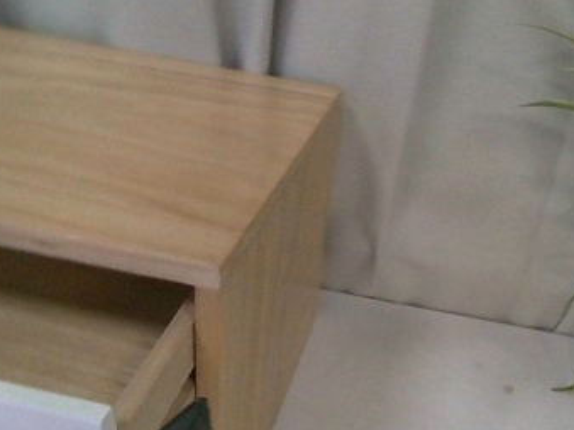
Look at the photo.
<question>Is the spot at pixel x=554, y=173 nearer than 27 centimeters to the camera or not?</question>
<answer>No</answer>
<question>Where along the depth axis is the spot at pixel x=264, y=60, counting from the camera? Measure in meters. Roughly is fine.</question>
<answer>Looks like 0.52 meters.</answer>
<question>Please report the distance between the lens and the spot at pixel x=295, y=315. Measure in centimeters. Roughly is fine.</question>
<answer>It's 49 centimeters away.</answer>
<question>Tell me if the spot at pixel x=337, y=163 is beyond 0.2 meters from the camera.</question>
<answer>Yes</answer>
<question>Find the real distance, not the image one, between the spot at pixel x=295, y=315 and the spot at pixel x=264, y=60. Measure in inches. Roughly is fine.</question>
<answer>It's about 8 inches.</answer>
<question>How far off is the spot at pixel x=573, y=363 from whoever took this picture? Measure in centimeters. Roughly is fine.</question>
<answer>About 57 centimeters.</answer>
